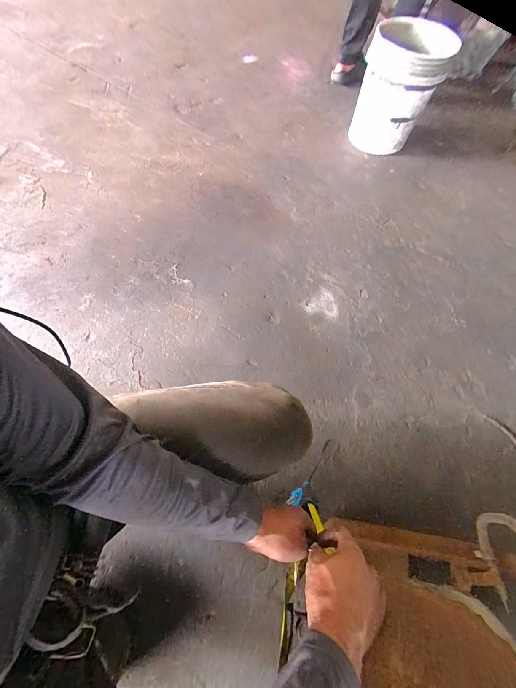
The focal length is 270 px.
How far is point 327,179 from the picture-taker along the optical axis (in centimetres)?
108.5

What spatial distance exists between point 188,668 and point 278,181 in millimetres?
1385

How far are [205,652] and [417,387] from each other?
75.8cm

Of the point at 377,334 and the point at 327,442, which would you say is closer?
the point at 327,442

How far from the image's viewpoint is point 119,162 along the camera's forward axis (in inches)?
41.88

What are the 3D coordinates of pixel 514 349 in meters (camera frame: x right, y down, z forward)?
(0.783, 0.017, 0.821)

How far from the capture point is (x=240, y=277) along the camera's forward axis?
2.847 ft

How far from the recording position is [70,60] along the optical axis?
4.620 feet

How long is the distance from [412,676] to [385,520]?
34.8 cm

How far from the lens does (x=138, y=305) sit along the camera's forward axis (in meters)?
0.802

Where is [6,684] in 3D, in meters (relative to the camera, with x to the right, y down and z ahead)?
(-0.247, 0.335, 0.264)

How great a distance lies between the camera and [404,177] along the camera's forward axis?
1082 millimetres

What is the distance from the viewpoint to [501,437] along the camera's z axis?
71.5cm

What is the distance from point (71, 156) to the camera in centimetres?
107.4

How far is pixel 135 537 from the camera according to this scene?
0.565 m

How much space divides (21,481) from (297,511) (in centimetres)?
35.3

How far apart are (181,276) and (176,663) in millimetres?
891

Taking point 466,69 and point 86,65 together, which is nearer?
point 466,69

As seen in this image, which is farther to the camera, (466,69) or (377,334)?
(466,69)

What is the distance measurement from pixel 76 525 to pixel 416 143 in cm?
182.1

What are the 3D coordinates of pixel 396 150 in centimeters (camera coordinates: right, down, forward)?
(60.7, -85.2, 118.3)

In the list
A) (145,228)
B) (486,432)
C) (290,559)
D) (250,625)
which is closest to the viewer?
(290,559)

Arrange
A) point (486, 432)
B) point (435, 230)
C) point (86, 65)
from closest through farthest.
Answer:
point (486, 432) < point (435, 230) < point (86, 65)
